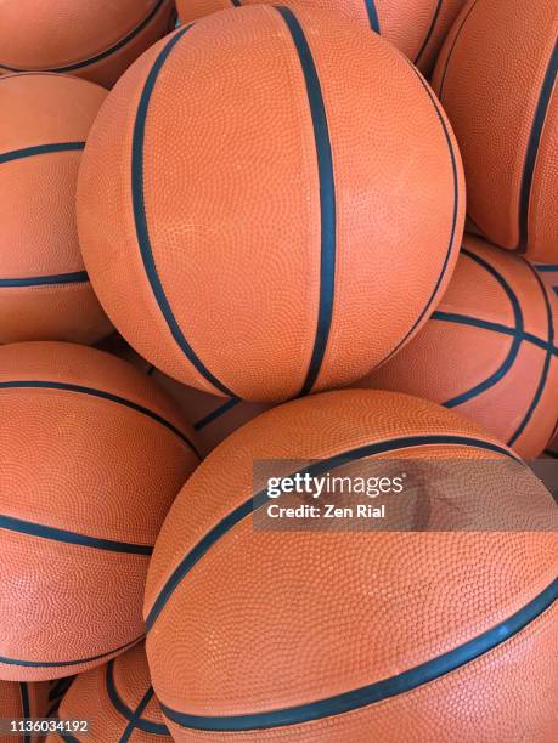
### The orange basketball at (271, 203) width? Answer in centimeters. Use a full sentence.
From the image, the width of the orange basketball at (271, 203) is estimated at 24.9 centimeters.

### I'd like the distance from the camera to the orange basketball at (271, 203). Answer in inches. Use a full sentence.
The orange basketball at (271, 203) lies at roughly 22.4 inches from the camera.

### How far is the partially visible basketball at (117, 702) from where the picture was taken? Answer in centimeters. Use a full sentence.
In camera coordinates, the partially visible basketball at (117, 702) has a depth of 70.2 centimeters.

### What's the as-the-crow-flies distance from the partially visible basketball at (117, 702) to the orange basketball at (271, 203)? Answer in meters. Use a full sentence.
Going straight from the partially visible basketball at (117, 702) to the orange basketball at (271, 203) covers 0.403 meters.

